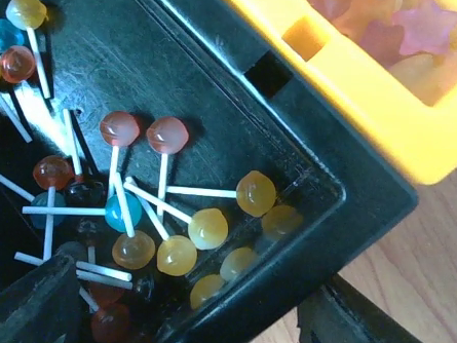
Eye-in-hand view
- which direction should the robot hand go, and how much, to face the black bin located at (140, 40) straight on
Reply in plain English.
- 2.2 centimeters to the left and 3.8 centimeters up to line up with the black bin located at (140, 40).
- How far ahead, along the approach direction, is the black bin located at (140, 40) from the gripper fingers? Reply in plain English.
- 9.2 centimeters along the approach axis.
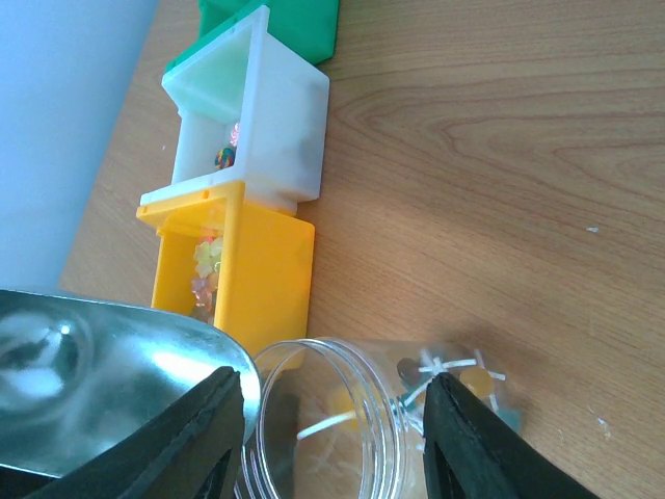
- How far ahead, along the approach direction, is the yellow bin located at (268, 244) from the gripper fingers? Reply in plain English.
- 16.3 centimeters along the approach axis.
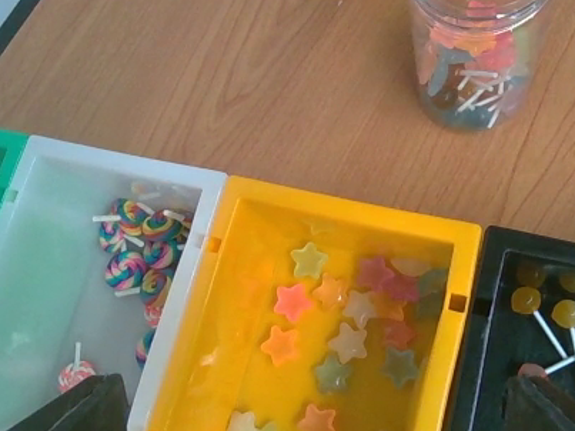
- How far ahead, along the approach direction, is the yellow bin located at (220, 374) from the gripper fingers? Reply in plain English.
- 14.9 centimeters along the approach axis.
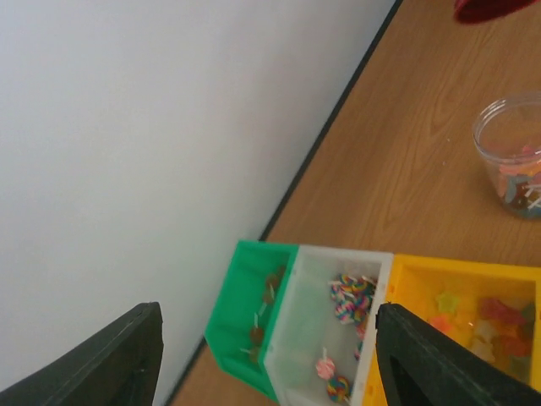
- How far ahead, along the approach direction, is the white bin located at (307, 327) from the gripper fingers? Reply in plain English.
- 22.8 centimeters along the approach axis.
